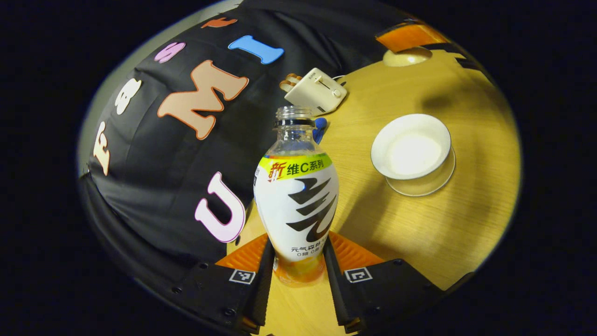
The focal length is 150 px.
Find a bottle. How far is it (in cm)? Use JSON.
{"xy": [295, 181], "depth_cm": 8.2}
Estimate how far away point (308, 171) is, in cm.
8.4
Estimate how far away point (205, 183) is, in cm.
62.1
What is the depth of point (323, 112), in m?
0.495
